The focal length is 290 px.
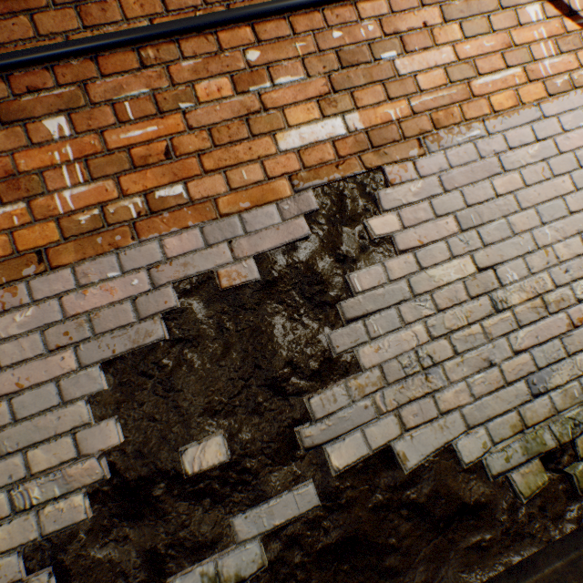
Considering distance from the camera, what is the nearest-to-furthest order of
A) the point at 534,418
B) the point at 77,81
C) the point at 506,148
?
1. the point at 77,81
2. the point at 534,418
3. the point at 506,148

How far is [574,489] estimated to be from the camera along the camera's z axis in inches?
44.9

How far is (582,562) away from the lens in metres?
1.01

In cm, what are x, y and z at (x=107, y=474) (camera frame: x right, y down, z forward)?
(-61, 60, 96)

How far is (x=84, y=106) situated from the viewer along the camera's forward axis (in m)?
1.10

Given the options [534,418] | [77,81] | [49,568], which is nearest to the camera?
[49,568]

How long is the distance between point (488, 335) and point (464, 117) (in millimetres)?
975

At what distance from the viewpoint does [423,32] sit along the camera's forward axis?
4.32 feet

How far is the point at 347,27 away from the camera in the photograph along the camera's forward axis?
4.15ft

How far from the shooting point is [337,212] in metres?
1.19

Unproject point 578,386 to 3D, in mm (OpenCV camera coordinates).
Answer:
(1201, 398, 1218)

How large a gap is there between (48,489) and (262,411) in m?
0.73

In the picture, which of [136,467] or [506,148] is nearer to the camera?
[136,467]

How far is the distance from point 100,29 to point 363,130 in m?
1.09

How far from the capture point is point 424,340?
117cm

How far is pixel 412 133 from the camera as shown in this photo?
4.18 ft

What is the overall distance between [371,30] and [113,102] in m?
1.13

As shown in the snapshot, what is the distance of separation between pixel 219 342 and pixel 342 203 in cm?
73

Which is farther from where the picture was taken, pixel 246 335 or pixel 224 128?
pixel 224 128

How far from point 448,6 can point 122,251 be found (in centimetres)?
180

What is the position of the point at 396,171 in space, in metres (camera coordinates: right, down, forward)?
(0.44, -0.51, 1.23)

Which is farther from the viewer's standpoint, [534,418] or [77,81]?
[534,418]

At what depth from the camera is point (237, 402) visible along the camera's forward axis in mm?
1058
